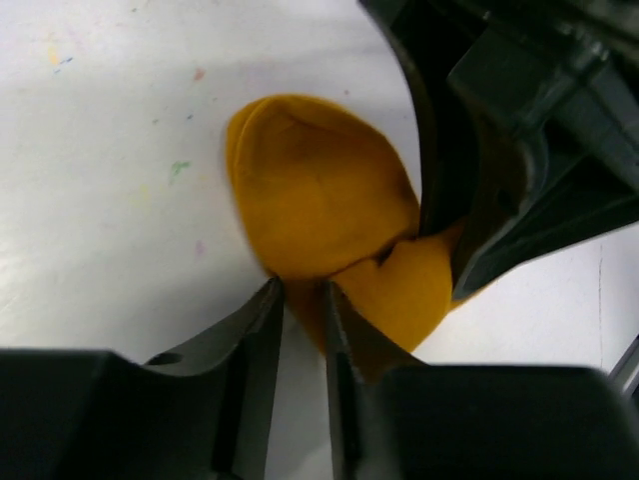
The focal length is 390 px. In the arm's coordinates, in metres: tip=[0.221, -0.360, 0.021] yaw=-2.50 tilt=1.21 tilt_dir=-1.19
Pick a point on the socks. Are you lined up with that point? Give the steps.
Socks: at (319, 189)
Spot straight below the gripper: (299, 289)
Gap right in the picture ~ 0.006 m
Gap up in the picture ~ 0.042 m
Picture right, in the arm's axes = (cos(yaw), sin(yaw)) = (cos(-2.50), sin(-2.50)) = (-0.801, -0.598)
Picture up, in the arm's axes = (-sin(yaw), cos(yaw)) = (0.598, -0.801)
Move = gap right * picture right + gap up * picture up = 0.006 * (-0.801, -0.598) + 0.042 * (0.598, -0.801) = (0.020, -0.037) m
New position = tip + move = (0.221, -0.360) + (0.020, -0.037) = (0.241, -0.397) m
Length of the move = sqrt(0.020**2 + (-0.037)**2) = 0.042 m
Lined up (within 0.02 m)? 0.042 >= 0.02, so no
